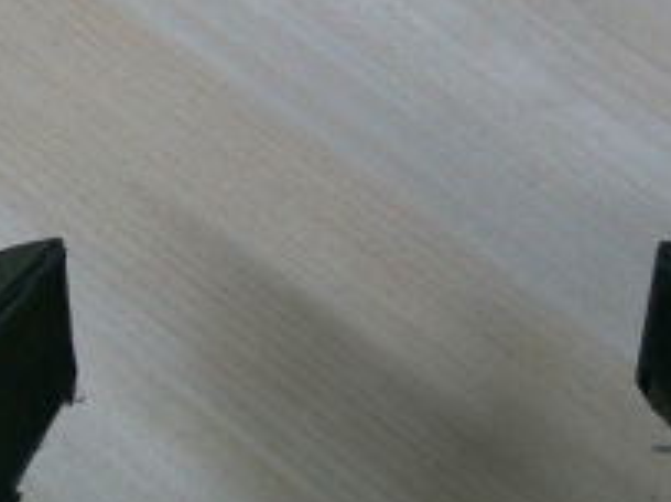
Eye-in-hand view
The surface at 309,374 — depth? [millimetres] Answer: 129 millimeters
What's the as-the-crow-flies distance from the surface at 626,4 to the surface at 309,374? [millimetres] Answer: 91 millimeters
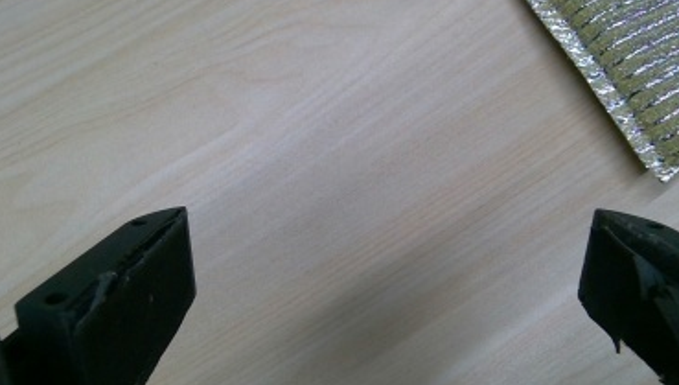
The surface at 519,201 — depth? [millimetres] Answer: 148 millimeters
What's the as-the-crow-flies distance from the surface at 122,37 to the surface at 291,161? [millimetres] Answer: 98 millimeters
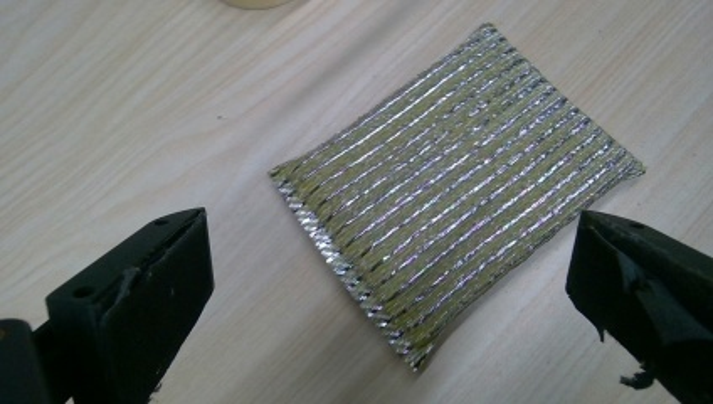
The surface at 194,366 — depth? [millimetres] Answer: 146 millimeters
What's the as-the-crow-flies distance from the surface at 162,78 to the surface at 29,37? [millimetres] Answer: 74 millimeters
